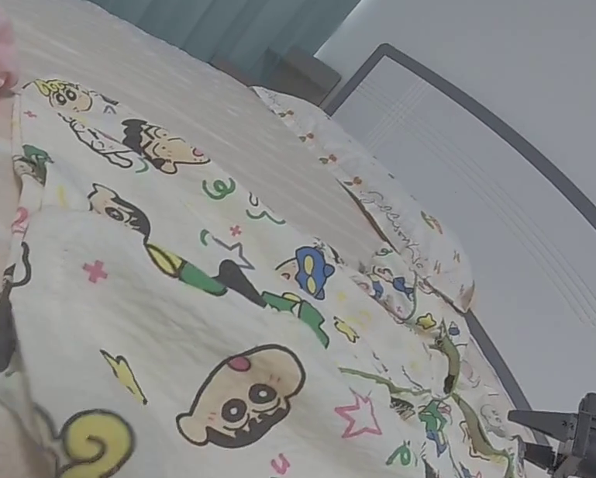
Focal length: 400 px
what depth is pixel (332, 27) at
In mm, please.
1781mm or so.

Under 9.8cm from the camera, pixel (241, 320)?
No

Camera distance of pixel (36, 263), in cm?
It's about 10.3cm away.

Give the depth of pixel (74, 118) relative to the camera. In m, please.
It's roughly 0.247m from the lens.

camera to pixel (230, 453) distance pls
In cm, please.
Maybe 12.5cm.

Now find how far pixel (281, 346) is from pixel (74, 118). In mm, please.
~212mm

